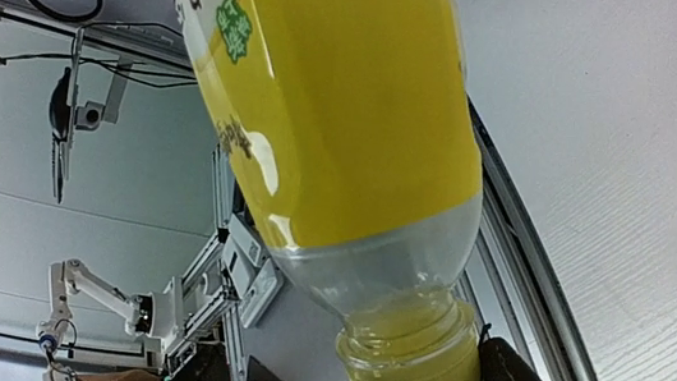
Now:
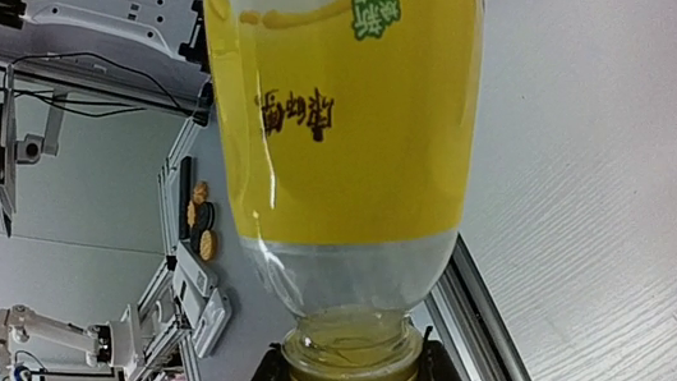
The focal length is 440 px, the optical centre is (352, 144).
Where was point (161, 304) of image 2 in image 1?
[207, 277]
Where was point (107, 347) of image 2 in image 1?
[148, 317]
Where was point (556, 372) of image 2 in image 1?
[609, 336]
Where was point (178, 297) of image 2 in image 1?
[226, 269]
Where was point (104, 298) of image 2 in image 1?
[142, 276]
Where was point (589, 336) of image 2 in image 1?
[643, 299]
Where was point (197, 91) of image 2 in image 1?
hidden
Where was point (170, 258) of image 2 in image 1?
[222, 231]
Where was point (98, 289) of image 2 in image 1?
[138, 267]
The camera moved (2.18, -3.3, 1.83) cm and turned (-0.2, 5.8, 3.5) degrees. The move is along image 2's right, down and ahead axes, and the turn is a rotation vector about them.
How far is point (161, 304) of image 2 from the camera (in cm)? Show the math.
In image 1: (207, 277)
Lens distortion: too large to triangulate
Depth ≈ 75.8 cm
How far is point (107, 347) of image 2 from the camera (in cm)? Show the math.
In image 1: (148, 317)
Lens distortion: too large to triangulate
Depth ≈ 80.7 cm
